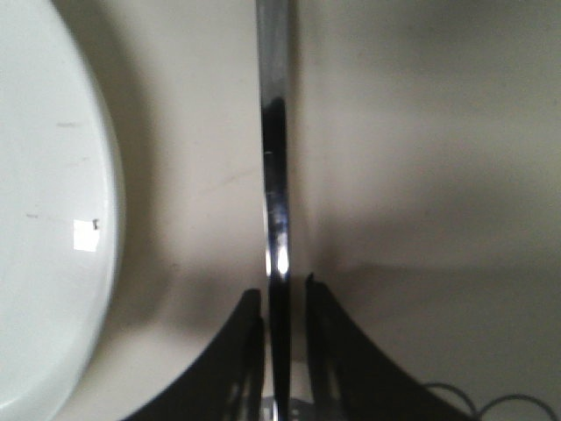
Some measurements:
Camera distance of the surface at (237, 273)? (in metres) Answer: The depth is 0.129 metres.
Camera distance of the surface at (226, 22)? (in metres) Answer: The depth is 0.120 metres.
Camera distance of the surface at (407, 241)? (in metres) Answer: The depth is 0.120 metres.
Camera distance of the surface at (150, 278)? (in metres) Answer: The depth is 0.133 metres.
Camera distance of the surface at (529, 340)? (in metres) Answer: The depth is 0.119 metres.
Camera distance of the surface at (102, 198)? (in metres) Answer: The depth is 0.131 metres.
